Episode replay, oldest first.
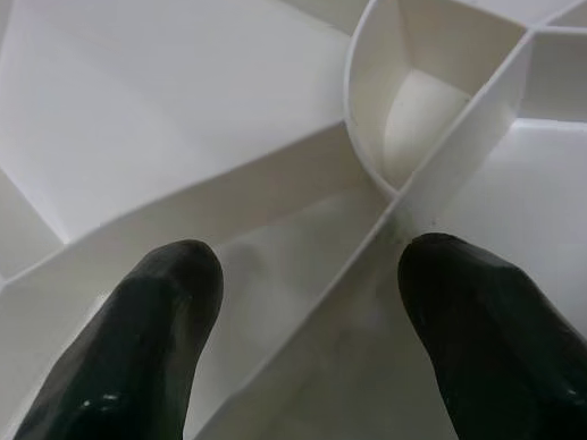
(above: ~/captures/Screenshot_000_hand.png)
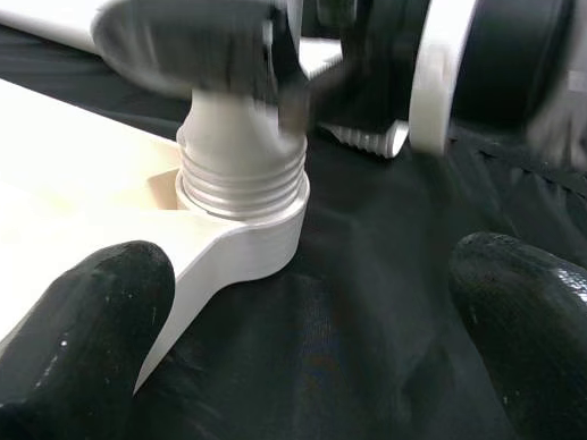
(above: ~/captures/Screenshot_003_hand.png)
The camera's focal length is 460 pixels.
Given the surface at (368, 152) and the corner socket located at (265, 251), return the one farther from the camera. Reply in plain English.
The surface at (368, 152) is the farther one.
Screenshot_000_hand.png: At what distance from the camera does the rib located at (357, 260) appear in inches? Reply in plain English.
Roughly 4.2 in.
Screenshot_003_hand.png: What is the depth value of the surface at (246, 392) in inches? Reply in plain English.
I'd estimate 5.8 in.
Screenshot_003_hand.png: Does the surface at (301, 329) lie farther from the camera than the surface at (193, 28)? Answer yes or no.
yes
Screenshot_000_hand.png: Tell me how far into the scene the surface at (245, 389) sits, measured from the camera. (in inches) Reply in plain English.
Its depth is about 3.9 in.
